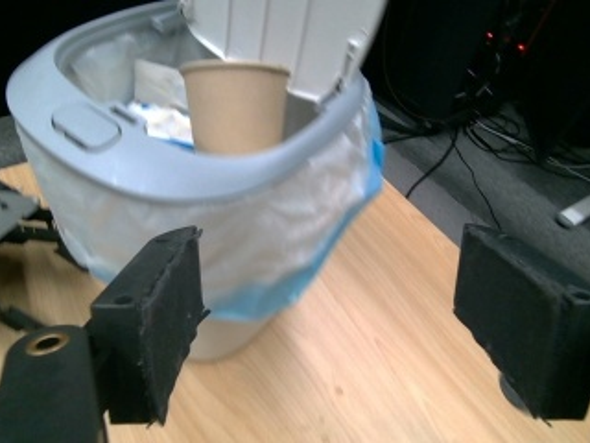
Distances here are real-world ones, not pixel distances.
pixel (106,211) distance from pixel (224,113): 0.09 meters
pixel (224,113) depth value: 0.24 meters
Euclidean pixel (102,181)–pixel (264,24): 0.17 meters
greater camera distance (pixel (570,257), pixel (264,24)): pixel (570,257)
